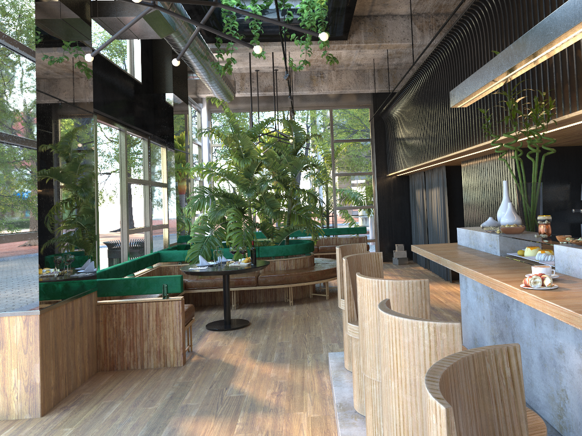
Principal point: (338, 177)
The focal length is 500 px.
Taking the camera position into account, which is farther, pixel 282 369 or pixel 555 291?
pixel 282 369

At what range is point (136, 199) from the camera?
7249 mm

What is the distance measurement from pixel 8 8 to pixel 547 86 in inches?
167

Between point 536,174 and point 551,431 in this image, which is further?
point 536,174

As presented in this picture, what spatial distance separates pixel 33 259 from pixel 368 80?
28.6ft

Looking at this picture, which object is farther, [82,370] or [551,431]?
[82,370]

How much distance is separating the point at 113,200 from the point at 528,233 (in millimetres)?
5066

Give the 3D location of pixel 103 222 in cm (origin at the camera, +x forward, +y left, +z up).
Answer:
(605, 283, -54)

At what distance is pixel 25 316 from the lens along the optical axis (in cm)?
372

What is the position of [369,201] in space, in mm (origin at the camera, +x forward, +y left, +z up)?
(12215, -727, -571)

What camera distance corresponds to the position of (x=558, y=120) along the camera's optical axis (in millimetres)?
3823

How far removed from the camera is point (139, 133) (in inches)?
289

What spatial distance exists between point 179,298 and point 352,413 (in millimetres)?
2283

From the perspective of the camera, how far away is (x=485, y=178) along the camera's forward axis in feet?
22.8

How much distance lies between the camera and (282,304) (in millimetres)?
7434

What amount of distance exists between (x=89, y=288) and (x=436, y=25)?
6.30 m

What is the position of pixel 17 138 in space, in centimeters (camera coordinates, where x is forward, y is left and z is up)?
(378, 241, 29)

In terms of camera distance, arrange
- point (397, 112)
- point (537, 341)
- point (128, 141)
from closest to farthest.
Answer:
point (537, 341), point (128, 141), point (397, 112)

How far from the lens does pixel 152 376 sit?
4.51 m

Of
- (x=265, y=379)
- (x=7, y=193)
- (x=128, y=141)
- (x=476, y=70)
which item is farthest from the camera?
(x=128, y=141)

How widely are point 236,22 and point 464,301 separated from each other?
495 cm

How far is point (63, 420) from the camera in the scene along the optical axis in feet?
11.9

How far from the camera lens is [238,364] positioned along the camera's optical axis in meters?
4.74
